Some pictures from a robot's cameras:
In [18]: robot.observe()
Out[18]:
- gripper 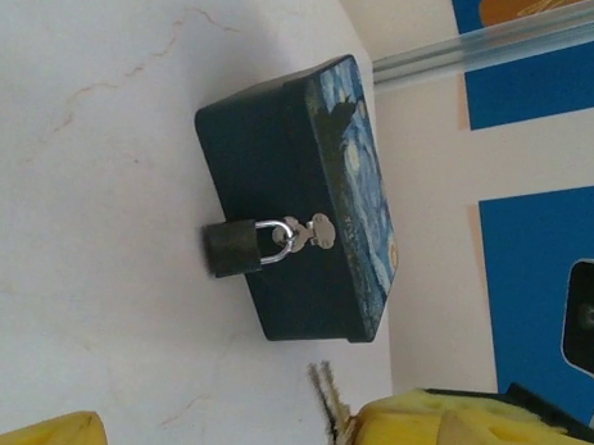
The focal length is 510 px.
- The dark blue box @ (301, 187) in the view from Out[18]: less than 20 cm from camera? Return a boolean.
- false
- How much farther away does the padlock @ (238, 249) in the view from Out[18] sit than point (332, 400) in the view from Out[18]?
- 13.6 cm
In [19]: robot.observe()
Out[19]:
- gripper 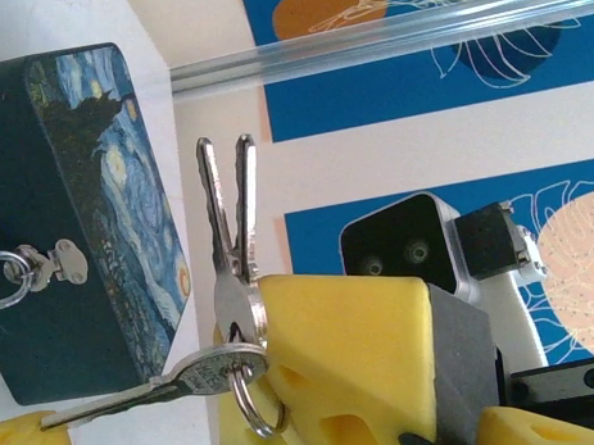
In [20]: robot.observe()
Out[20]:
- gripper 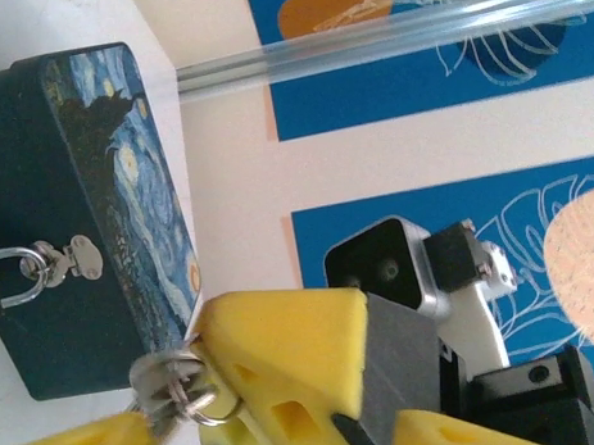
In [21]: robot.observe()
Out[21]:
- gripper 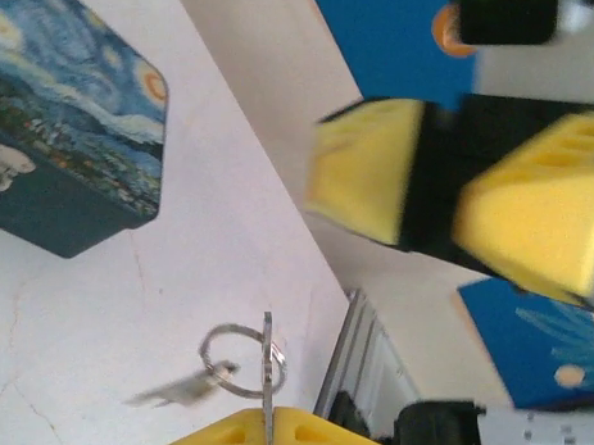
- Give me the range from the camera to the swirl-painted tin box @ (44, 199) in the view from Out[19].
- 21.1 cm
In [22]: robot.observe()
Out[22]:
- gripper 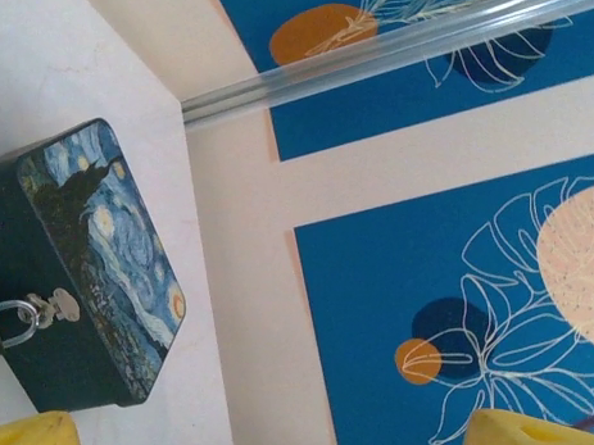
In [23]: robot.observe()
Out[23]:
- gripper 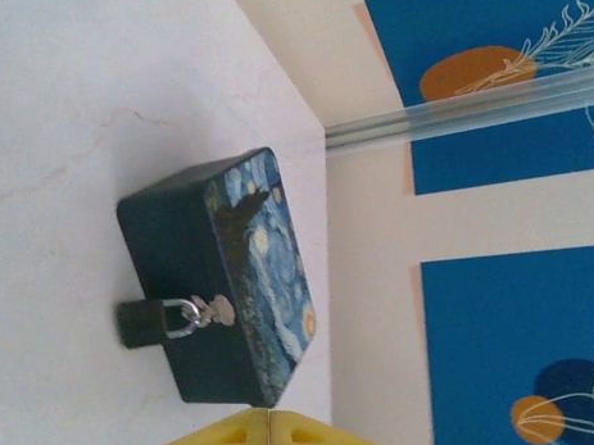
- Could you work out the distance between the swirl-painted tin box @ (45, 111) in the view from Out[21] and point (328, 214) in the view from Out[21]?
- 16.4 cm
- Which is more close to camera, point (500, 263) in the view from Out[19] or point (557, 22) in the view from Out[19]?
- point (500, 263) in the view from Out[19]
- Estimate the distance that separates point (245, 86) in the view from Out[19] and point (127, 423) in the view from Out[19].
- 54.6 cm
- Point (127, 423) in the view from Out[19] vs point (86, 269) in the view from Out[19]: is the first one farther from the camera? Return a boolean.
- true
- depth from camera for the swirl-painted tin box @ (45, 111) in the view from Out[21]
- 24.8 cm
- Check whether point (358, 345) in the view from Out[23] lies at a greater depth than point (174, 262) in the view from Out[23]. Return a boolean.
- true
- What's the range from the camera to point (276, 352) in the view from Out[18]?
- 36.6 cm
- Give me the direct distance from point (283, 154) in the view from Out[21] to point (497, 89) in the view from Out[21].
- 51.7 cm
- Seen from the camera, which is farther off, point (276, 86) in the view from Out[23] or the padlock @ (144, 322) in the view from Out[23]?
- point (276, 86) in the view from Out[23]
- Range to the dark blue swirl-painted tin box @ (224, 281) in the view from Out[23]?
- 32.8 cm
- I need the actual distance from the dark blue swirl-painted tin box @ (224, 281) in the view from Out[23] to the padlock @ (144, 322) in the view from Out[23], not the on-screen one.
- 6.0 cm
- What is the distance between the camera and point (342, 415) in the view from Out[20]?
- 10.5 cm
